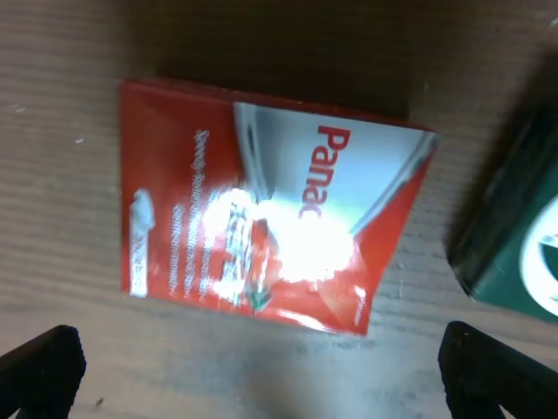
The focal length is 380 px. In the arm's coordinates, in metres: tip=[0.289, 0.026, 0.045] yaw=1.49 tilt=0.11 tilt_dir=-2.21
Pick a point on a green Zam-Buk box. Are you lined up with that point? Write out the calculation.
Green Zam-Buk box: pixel (534, 256)
Where the gripper would land: (257, 280)
Error right in the image ≈ 0.085 m
Error up in the image ≈ 0.012 m
Image right, in the arm's axes = (cos(yaw), sin(yaw)) = (cos(1.49), sin(1.49)) = (0.081, 0.997)
Image up, in the arm's axes = (-sin(yaw), cos(yaw)) = (-0.997, 0.081)
Move = error right × image right + error up × image up = 0.085 × (0.081, 0.997) + 0.012 × (-0.997, 0.081) = (-0.005, 0.086) m
Goal = tip + move = (0.289, 0.026) + (-0.005, 0.086) = (0.284, 0.112) m
Length of the move = √((-0.005)² + 0.086²) = 0.086 m
Lined up (within 0.02 m)? 0.086 ≥ 0.02, so no
